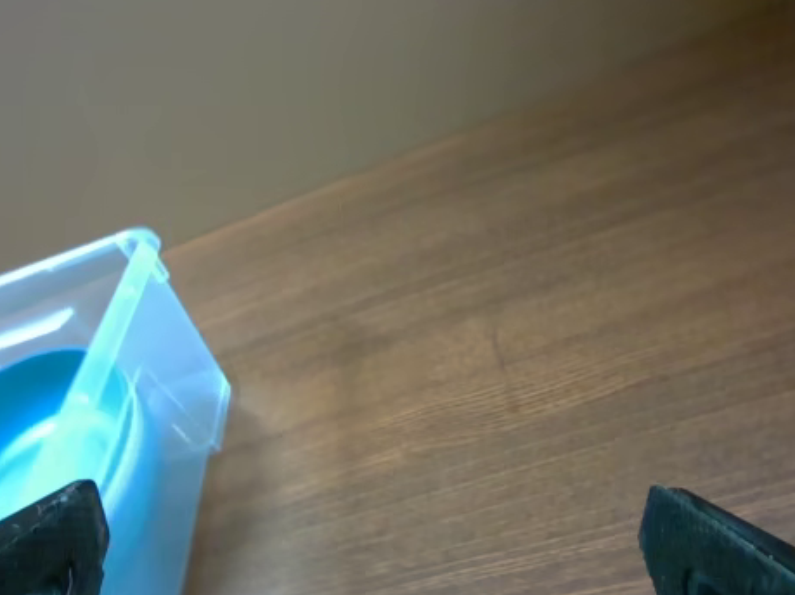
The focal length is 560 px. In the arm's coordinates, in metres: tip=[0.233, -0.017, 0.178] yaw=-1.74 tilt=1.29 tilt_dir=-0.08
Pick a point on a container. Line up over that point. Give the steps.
Container: pixel (40, 383)
Where the gripper would land: below the picture
Gap right in the picture ≈ -0.310 m
Gap up in the picture ≈ 0.216 m
Picture right, in the arm's axes = (cos(yaw), sin(yaw)) = (cos(-1.74), sin(-1.74)) = (-0.168, -0.986)
Picture up, in the arm's axes = (-sin(yaw), cos(yaw)) = (0.986, -0.168)
Move = gap right × picture right + gap up × picture up = -0.310 × (-0.168, -0.986) + 0.216 × (0.986, -0.168) = (0.265, 0.269) m
New position = tip + move = (0.233, -0.017) + (0.265, 0.269) = (0.498, 0.252) m
Distance to move = √(0.265² + 0.269²) = 0.378 m
Lined up before moving (within 0.02 m)? 0.378 ≥ 0.02, so no
